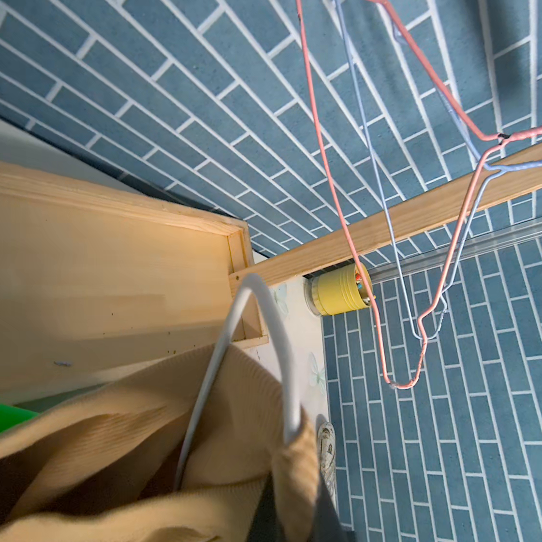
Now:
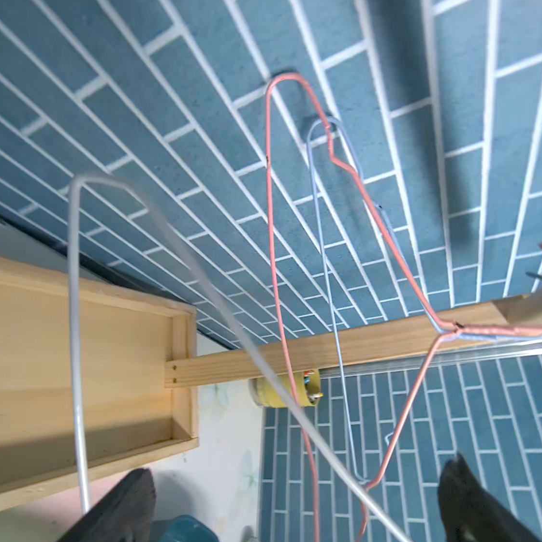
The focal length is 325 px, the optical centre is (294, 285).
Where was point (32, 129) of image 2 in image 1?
[84, 51]
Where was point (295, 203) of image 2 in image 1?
[329, 79]
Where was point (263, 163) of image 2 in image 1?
[293, 35]
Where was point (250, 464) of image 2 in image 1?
[315, 365]
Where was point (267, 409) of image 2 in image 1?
[325, 318]
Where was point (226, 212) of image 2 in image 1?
[263, 105]
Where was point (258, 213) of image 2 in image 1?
[294, 100]
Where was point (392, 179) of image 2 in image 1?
[427, 22]
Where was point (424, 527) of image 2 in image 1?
[486, 399]
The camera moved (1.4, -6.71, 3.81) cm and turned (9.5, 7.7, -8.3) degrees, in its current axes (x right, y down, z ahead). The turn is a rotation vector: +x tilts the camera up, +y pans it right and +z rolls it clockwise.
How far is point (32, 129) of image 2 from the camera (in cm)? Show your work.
Match in image 1: (84, 51)
Lens distortion: small, but non-square pixels can throw off triangulation
Depth ≈ 29.8 cm
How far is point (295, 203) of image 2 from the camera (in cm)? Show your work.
Match in image 1: (329, 79)
Lens distortion: small, but non-square pixels can throw off triangulation
Depth ≈ 38.1 cm
